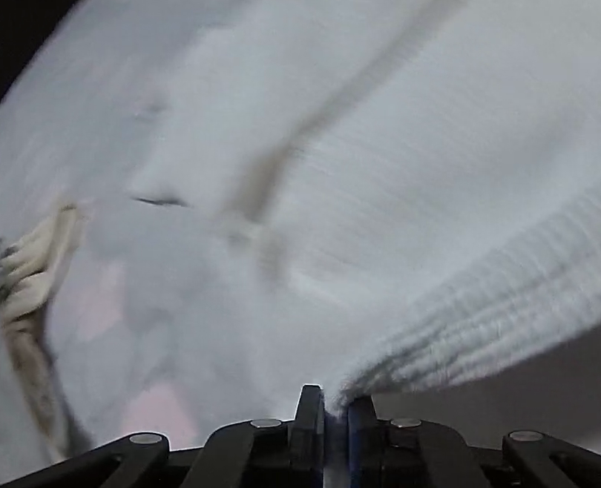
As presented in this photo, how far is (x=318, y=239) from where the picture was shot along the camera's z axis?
280mm

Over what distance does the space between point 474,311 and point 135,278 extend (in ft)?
0.99

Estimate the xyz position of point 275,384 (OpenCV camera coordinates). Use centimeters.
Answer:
(-1.2, 6.6, 25.6)

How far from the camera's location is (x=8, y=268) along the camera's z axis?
1.620ft

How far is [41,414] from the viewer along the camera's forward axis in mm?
343

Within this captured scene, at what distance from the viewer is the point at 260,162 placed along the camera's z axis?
33.2 centimetres

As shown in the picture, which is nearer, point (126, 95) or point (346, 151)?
point (346, 151)

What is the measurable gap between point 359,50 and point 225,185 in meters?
0.12

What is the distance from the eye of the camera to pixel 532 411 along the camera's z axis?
0.587ft

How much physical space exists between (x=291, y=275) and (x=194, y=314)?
0.08 meters

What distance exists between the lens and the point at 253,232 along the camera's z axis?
31.0cm

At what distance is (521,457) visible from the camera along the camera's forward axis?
0.08 meters

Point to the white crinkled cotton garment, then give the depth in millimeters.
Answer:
(484, 129), 249 millimeters

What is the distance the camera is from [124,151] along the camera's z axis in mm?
545

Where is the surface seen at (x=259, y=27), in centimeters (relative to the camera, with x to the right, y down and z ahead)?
(-3.7, -18.5, 44.8)

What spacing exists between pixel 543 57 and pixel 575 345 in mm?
151

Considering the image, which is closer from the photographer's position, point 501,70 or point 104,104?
point 501,70

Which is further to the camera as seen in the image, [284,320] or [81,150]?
[81,150]
